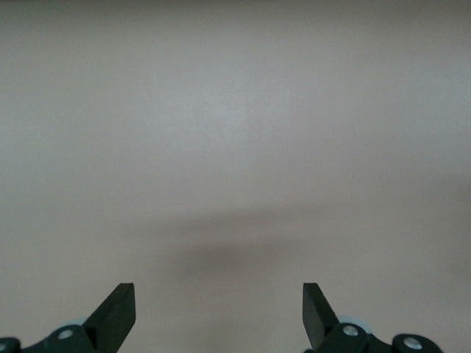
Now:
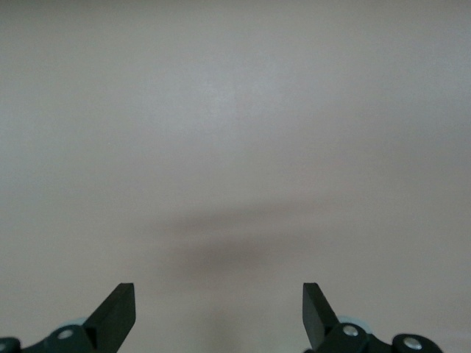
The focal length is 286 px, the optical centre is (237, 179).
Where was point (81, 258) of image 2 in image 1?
[78, 259]
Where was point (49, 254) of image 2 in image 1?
[46, 254]
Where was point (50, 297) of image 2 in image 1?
[44, 298]
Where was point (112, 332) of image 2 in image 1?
on the gripper
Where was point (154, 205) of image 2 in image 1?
[156, 209]
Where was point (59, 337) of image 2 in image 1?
on the gripper
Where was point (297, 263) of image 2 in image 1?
[296, 272]
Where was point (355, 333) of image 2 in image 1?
on the gripper
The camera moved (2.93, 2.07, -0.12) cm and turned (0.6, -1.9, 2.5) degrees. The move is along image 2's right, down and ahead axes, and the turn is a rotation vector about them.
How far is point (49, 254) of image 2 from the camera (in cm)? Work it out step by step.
In image 1: (46, 254)
Lens distortion: small
With the camera's turn undone = (46, 254) rotated by (-0.6, 1.9, -2.5) degrees = (62, 264)
Shift in x = 62 − 49 = 13 px
Pixels from centre = 62 − 237 = -175 px
Depth = (focal length × move right − pixels from centre × move ahead) ÷ shift = (286 × 2.93 − (-175) × (-0.12)) ÷ 13 = (837.98 − 21) ÷ 13 = 816.98 ÷ 13 = 62.8 cm
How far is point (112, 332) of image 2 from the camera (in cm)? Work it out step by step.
In image 1: it moves with the camera, so can't triangulate
Estimated depth ≈ 12.4 cm
